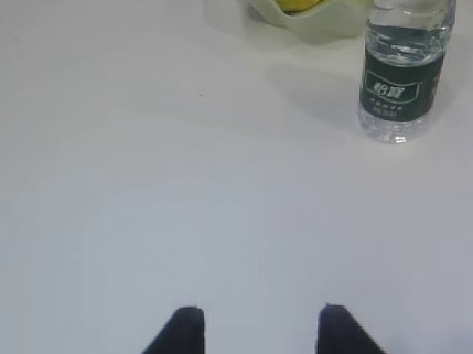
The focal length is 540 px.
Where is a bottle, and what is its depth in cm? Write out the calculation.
Position in the image: (411, 17)
Edges: (366, 36), (444, 56)
Apparent size = √((444 − 366)² + (56 − 36)²) = 81 px
Physical size ≈ 5.8 cm
Depth = focal length × physical size / apparent size = 540 × 5.8 / 81 = 38.7 cm
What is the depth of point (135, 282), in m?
0.389
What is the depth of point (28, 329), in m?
0.373
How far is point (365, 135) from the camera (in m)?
0.462
